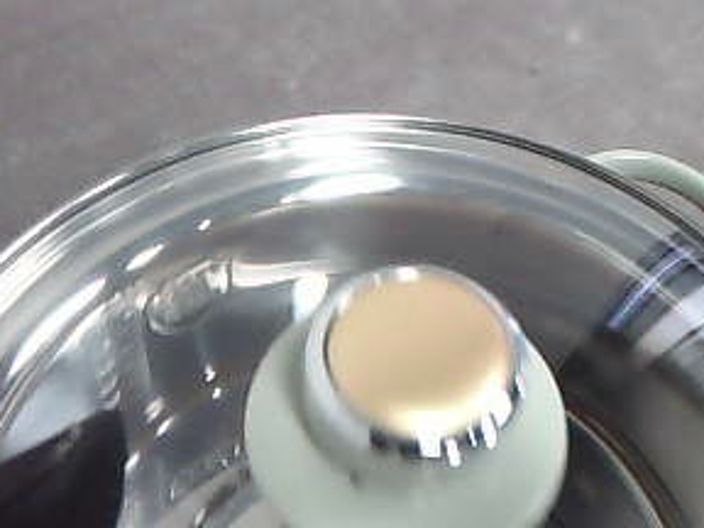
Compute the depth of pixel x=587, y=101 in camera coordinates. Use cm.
55.8 cm.
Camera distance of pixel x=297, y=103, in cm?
Maybe 54.7 cm.
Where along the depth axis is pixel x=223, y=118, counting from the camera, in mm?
Roughly 539 mm from the viewpoint.
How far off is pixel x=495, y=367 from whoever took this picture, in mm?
It's roughly 231 mm from the lens.
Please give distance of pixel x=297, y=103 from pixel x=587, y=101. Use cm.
That's roughly 14.8 cm.
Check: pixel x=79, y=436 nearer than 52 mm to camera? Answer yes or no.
no
